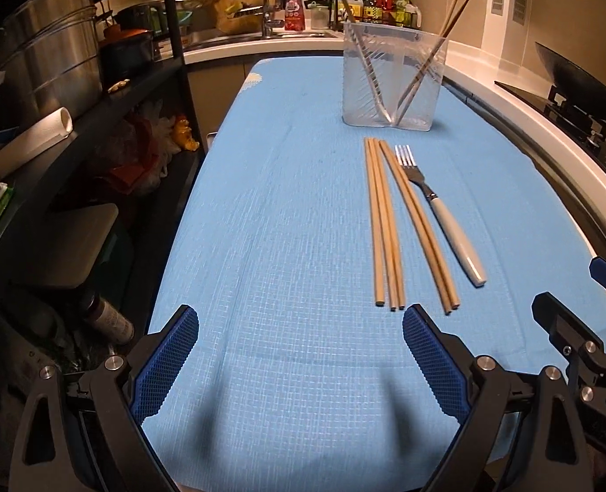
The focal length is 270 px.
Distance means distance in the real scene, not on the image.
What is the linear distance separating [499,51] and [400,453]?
1318 millimetres

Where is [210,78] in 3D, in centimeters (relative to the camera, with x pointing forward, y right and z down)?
(78.8, -33.1, -59.2)

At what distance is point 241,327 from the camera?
0.568 ft

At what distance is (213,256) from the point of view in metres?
0.212

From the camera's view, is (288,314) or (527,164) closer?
(288,314)

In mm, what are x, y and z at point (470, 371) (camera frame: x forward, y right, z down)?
(67, 53, 40)

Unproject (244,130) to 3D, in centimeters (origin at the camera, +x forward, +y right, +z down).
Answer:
(35.8, -8.4, -16.5)

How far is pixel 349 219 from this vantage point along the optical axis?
23.7cm

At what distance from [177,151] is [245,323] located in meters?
0.965

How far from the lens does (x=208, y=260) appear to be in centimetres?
21.0

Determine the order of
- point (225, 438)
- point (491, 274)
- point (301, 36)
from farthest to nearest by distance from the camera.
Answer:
point (301, 36) → point (491, 274) → point (225, 438)

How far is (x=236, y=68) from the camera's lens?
774mm

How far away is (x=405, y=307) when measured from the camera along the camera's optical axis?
0.590 ft

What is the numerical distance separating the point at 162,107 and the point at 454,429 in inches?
44.44

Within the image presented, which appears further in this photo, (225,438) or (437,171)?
(437,171)

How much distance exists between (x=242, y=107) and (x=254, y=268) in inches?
13.50

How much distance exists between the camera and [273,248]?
0.715 ft

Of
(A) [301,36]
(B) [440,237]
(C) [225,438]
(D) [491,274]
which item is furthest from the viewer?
(A) [301,36]

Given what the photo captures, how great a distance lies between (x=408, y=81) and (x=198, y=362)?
1.338 ft

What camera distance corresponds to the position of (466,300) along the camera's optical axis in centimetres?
17.9

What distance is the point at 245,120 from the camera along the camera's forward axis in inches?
14.96

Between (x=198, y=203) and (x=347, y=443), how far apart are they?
9.52 inches

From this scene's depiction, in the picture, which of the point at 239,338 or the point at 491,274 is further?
the point at 491,274
